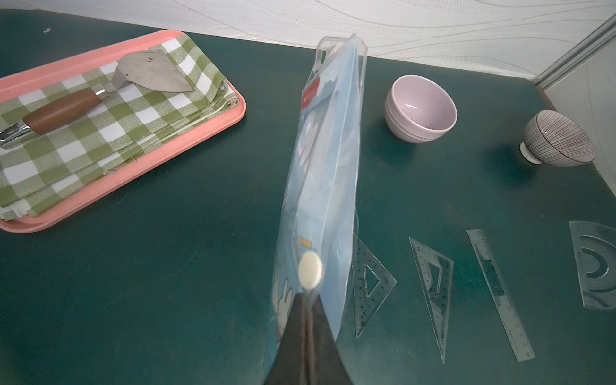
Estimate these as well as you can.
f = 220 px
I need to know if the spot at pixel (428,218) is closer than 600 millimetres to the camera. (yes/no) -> Yes
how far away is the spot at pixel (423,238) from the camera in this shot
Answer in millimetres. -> 313 millimetres
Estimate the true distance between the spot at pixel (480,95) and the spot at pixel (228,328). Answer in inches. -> 25.3 inches
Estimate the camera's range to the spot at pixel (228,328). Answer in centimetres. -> 22.8 centimetres
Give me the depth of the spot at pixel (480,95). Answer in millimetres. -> 491 millimetres
